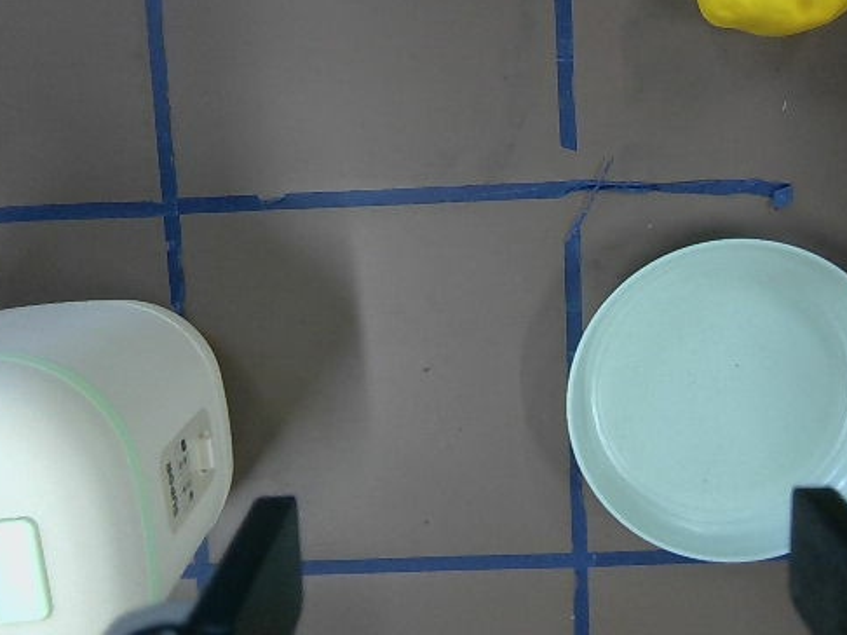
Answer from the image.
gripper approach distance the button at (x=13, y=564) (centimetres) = 15.9
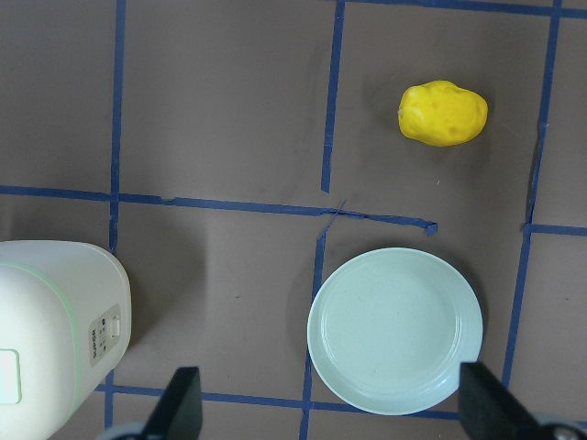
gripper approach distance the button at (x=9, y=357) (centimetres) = 16.3
